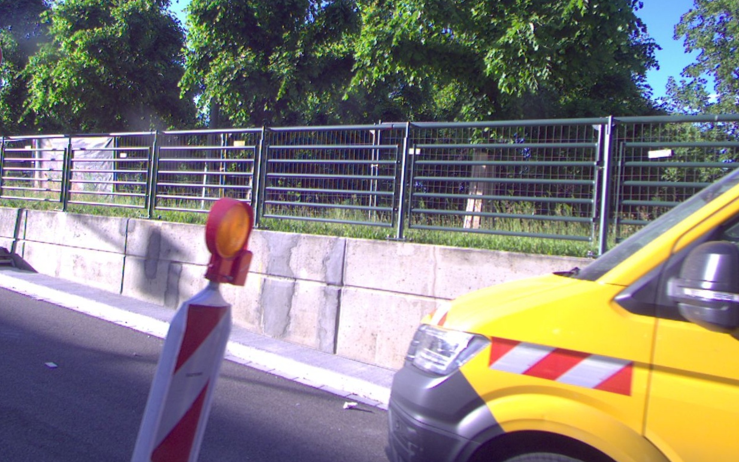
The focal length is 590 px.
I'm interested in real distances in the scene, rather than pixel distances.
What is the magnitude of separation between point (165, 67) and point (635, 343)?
18.2 m

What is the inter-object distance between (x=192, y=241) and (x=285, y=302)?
1.61 metres

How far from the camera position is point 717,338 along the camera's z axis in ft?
7.80

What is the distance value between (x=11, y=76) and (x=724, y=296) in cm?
2723

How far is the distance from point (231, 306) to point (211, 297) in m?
0.35

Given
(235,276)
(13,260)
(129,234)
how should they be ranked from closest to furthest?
(235,276) < (129,234) < (13,260)

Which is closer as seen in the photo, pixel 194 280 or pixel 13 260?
pixel 194 280

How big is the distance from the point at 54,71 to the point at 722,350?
1859 cm

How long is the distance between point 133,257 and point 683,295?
7011mm

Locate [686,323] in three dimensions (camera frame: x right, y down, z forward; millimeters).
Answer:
(1206, 344, 2476)

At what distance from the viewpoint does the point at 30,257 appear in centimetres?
894

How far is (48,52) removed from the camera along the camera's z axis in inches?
729

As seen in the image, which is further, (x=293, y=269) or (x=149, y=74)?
(x=149, y=74)

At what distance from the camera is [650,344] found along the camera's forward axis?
249cm

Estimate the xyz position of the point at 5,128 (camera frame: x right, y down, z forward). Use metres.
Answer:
(-15.07, -4.08, 22.68)

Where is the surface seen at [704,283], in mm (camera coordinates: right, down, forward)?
(1180, 179, 2293)

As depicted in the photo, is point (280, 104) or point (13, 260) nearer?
point (13, 260)

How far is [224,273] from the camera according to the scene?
23.3ft

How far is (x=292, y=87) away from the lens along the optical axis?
14287 mm

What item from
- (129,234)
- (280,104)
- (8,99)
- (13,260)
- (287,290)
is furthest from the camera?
(8,99)

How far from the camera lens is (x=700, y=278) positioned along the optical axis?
7.62 ft

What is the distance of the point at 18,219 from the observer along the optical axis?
30.0 feet

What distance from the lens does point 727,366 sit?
2377 millimetres
